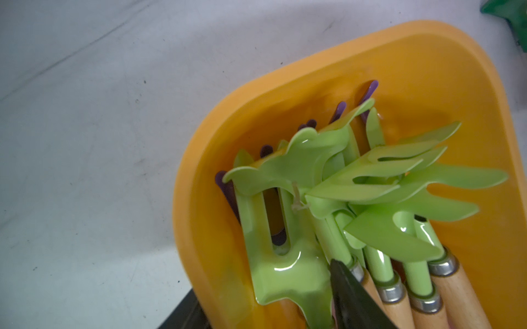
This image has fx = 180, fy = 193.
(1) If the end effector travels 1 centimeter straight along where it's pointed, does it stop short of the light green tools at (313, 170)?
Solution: Yes
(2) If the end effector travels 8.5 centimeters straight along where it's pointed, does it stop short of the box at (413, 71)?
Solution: No
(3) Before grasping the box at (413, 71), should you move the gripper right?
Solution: Yes
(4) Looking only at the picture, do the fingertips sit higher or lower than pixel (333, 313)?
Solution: Higher
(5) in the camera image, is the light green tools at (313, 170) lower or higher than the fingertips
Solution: Higher
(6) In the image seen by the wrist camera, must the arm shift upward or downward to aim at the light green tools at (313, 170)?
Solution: Up
